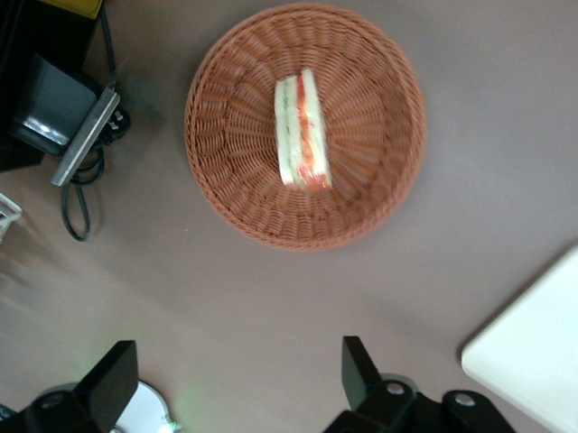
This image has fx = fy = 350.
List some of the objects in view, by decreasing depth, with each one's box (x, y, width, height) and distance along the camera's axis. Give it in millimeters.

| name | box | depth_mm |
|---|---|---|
| white round object | [111, 381, 71, 52] | 640 |
| white rectangular board | [461, 247, 117, 186] | 539 |
| brown wicker basket | [185, 4, 240, 247] | 443 |
| wrapped sandwich | [275, 69, 56, 123] | 371 |

